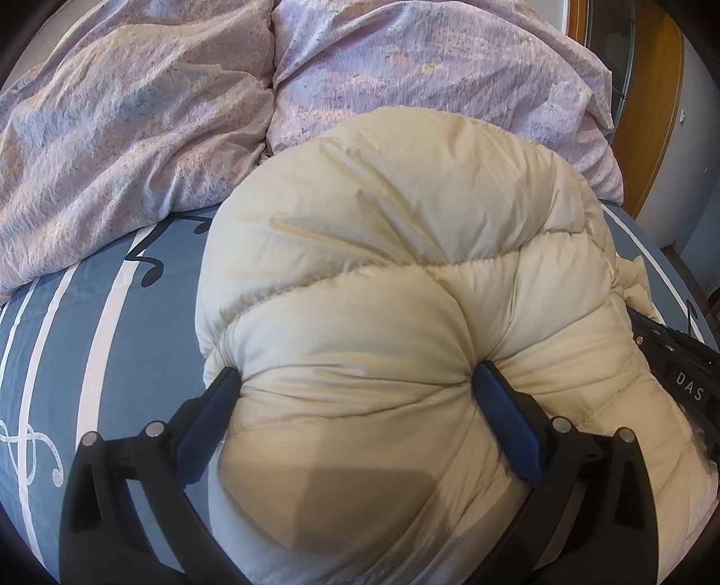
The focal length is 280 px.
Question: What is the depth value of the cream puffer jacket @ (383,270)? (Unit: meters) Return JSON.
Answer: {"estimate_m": 0.090}

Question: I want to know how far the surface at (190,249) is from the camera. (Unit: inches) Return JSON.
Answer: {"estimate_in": 8.5}

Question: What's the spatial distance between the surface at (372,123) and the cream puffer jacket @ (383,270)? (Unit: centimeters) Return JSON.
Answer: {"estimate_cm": 6.0}

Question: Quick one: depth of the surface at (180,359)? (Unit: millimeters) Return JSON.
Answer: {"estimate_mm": 148}

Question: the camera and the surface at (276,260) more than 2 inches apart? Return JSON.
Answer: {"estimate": true}

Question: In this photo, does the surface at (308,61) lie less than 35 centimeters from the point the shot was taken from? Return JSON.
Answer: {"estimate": true}

